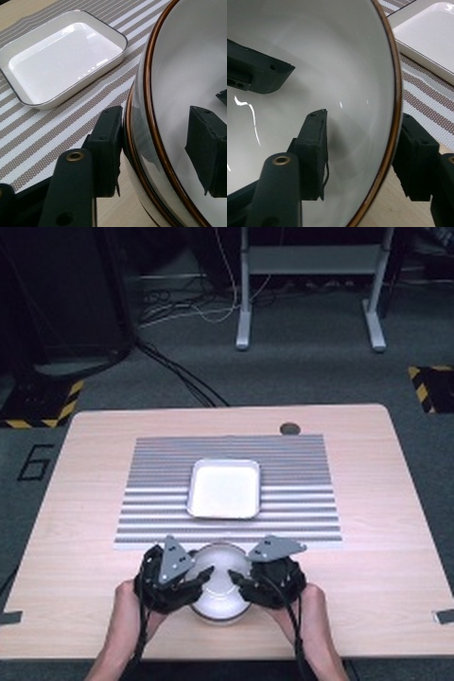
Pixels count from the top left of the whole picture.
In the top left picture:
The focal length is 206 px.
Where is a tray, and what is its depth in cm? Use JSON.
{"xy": [63, 54], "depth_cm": 29.3}
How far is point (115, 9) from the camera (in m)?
0.345
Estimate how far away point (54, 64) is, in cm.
28.3
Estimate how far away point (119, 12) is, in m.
0.339
